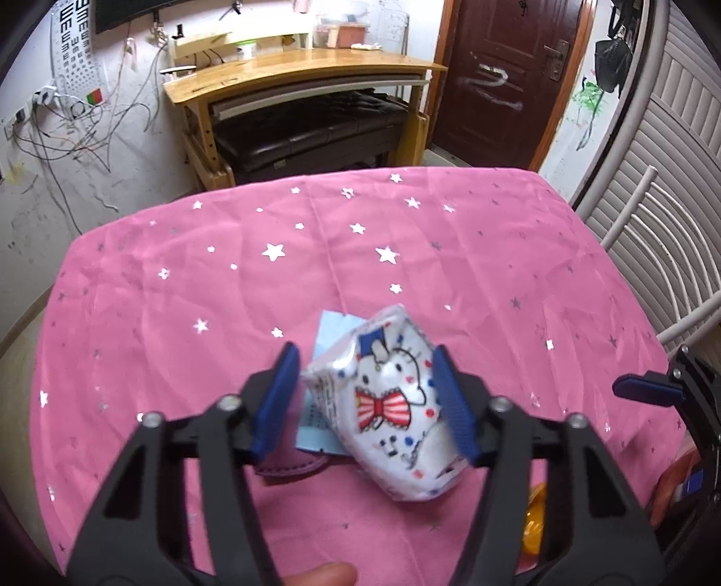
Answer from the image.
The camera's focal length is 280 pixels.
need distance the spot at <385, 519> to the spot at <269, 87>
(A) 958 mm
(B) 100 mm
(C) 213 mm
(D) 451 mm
A
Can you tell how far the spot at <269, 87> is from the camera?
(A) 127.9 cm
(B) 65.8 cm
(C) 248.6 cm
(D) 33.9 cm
B
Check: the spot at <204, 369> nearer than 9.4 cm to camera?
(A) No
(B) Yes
A
